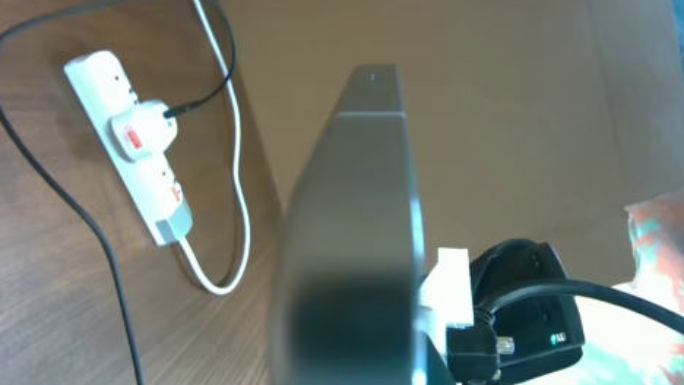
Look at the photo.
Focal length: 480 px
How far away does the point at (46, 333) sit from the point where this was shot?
Roughly 37.4 cm from the viewpoint.
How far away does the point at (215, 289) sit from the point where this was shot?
Roughly 61.4 cm from the viewpoint.
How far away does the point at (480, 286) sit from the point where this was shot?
Roughly 23.8 cm from the viewpoint.
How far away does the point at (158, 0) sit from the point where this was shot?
Roughly 66.9 cm from the viewpoint.
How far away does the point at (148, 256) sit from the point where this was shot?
Roughly 51.5 cm from the viewpoint.
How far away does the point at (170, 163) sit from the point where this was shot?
Roughly 59.5 cm from the viewpoint.
